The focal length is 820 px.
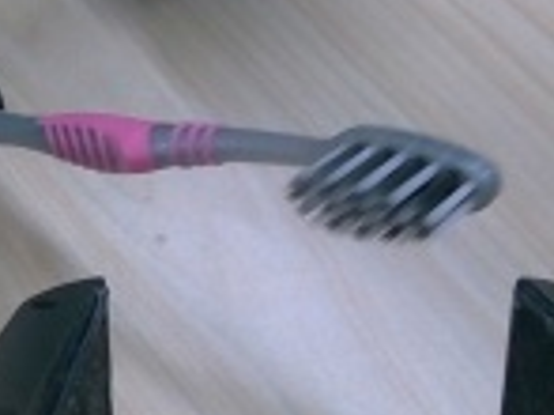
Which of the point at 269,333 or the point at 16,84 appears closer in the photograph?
the point at 269,333

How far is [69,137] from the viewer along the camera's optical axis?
17.6 cm

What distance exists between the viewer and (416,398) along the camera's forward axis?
0.220 m

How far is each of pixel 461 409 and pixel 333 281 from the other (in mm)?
51

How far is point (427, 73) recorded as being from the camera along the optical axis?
0.268 metres

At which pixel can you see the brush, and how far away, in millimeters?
[194, 145], 159 millimeters

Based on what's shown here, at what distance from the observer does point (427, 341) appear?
227 millimetres

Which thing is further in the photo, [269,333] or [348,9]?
[348,9]

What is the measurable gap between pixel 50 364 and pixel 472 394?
0.162 m

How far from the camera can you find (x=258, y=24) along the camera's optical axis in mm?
284

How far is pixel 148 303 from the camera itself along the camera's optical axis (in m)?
0.241

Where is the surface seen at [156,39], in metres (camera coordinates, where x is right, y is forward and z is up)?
(-0.042, 0.286, 0.057)

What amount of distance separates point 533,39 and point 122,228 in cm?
14.3

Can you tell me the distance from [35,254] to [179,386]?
0.211 feet

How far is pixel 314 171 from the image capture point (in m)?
0.131

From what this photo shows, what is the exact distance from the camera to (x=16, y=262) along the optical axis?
9.90 inches

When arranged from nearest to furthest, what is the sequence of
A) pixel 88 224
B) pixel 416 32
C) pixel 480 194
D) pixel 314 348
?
pixel 480 194, pixel 314 348, pixel 88 224, pixel 416 32

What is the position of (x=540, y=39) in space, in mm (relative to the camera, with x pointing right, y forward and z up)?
(83, 269, 52)
